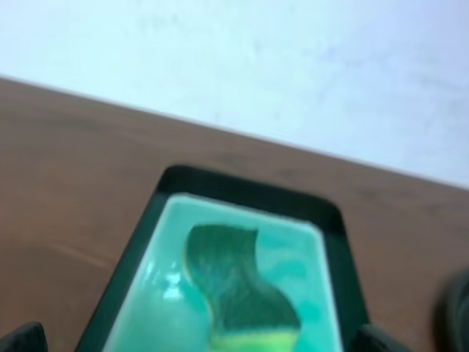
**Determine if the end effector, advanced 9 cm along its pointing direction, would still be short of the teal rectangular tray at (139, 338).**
Yes

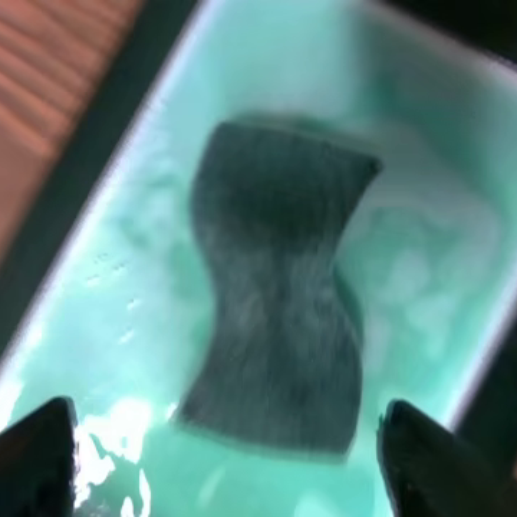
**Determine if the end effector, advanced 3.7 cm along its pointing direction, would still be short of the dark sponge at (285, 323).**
Yes

